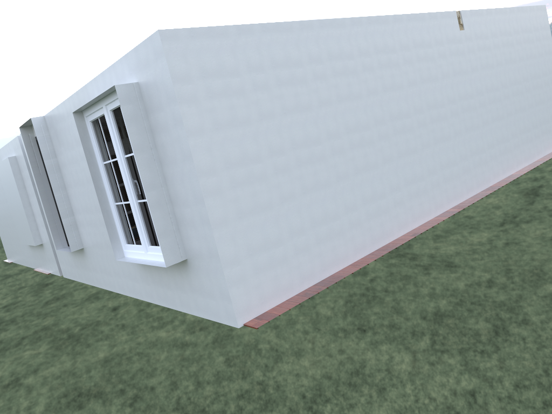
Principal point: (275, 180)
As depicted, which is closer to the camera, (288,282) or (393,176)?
(288,282)

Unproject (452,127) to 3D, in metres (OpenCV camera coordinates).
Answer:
(2.80, -0.84, 7.56)

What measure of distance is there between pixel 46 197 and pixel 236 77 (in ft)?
18.0

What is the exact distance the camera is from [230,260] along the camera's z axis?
480 cm

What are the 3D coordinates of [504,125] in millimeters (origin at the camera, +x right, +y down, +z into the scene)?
(4131, -985, 8637)

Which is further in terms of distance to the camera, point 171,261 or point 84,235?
point 84,235

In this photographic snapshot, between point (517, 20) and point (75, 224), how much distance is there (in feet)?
29.8

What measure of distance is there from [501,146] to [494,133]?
0.31m

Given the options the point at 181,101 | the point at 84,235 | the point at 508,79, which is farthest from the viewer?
the point at 508,79

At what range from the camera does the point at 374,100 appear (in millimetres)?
6410

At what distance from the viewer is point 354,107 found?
20.2 feet

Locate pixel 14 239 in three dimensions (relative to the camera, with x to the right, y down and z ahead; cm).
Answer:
(-707, 159, 1289)

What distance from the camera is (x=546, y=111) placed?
9.82 meters

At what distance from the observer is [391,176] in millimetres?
6498

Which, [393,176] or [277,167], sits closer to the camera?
[277,167]

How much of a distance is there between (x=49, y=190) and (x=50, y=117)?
1.72 metres

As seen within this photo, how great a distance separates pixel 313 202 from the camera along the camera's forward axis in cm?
557

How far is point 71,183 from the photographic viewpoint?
7.74 metres

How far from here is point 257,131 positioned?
514 centimetres

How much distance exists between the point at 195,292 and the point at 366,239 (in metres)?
2.24

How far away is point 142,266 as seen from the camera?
6.35m

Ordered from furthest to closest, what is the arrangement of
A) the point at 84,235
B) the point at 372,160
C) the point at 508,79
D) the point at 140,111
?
the point at 508,79, the point at 84,235, the point at 372,160, the point at 140,111

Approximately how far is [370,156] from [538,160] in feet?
16.2
